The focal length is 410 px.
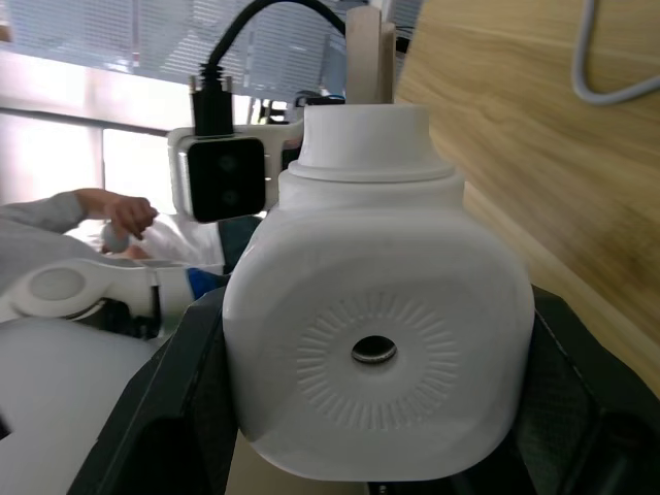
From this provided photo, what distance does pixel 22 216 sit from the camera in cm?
91.4

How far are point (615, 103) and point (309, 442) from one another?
0.302m

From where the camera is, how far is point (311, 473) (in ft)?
0.275

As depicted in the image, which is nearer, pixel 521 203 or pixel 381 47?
pixel 381 47

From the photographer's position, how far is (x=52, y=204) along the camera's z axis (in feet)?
3.097

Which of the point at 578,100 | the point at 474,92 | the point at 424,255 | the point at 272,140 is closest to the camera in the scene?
the point at 424,255

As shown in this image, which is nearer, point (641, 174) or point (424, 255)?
point (424, 255)

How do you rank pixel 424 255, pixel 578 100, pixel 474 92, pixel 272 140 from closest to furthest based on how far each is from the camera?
pixel 424 255
pixel 272 140
pixel 578 100
pixel 474 92

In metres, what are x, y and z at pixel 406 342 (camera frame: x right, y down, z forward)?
(0.014, 0.018, 0.076)

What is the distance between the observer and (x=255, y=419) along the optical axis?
0.261 feet

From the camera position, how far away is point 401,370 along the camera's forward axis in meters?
0.079

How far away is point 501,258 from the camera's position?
6.8cm

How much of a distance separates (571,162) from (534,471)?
28.4 cm

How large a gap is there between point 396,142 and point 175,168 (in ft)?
0.508

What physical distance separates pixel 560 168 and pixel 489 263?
0.937ft

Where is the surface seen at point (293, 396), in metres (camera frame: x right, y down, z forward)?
(-0.008, 0.029, 0.078)

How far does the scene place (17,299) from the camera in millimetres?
333

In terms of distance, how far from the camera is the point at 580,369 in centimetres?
6.1

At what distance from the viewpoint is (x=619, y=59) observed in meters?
0.270

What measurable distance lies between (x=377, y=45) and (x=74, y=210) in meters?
1.076

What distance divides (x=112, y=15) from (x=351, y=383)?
5.332 ft

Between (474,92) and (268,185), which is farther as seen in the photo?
(474,92)

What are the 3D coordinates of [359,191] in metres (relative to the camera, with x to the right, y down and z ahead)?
(0.005, -0.010, 0.071)
